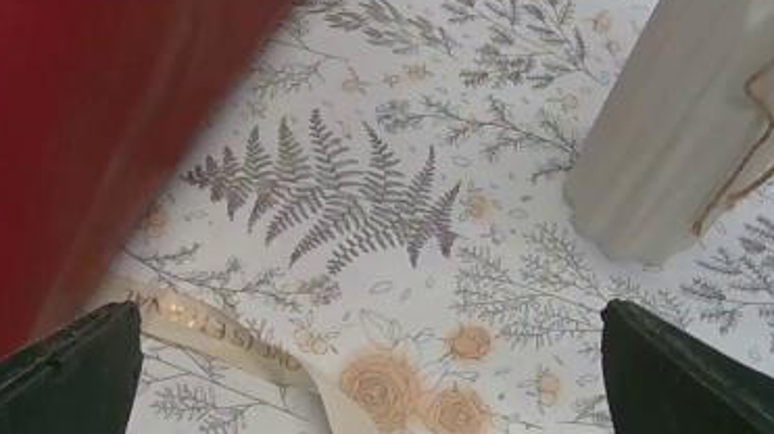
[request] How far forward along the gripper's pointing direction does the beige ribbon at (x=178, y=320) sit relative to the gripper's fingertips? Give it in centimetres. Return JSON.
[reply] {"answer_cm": 14.9}
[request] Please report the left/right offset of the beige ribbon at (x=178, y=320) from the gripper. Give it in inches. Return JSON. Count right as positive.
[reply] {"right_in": -4.0}
